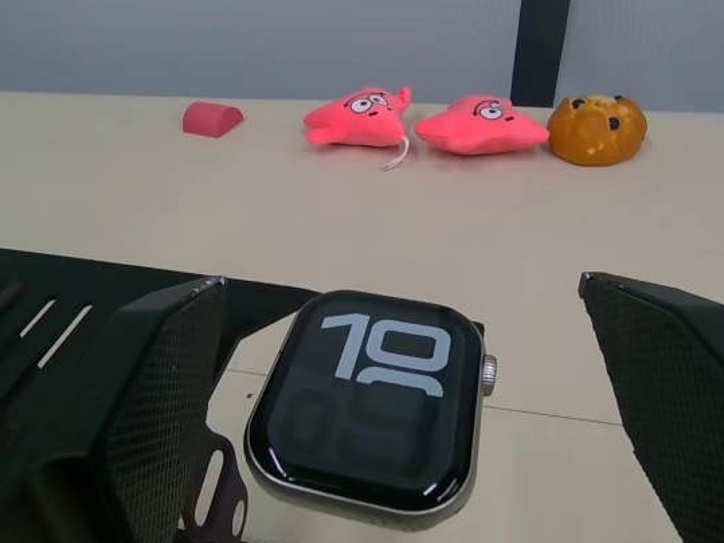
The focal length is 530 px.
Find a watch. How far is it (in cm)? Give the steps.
Location: (364, 425)
Edge pixels: (267, 384), (477, 428)
Apparent span = √((477 - 267)² + (428 - 384)²) = 215 px
Physical span ≈ 3.9 cm
Distance = focal length · physical span / apparent span = 530 · 3.9 / 215 = 9.6 cm
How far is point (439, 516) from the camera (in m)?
0.084
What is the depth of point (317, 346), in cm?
10.6
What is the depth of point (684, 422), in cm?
7.3
